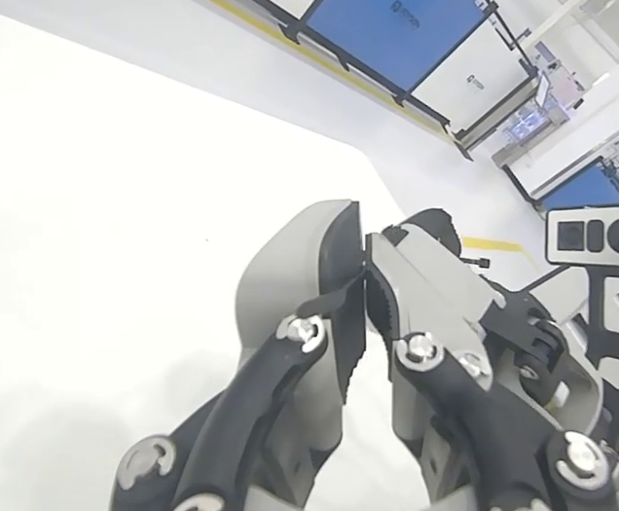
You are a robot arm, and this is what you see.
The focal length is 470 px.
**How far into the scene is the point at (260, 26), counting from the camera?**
Approximately 209.6 cm.

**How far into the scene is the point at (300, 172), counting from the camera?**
Approximately 57.2 cm.

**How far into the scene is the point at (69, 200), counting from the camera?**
Approximately 32.5 cm.

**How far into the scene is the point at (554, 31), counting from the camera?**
Approximately 377.4 cm.

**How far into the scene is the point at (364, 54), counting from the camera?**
Approximately 246.2 cm.

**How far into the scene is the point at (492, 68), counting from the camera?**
Approximately 280.9 cm.

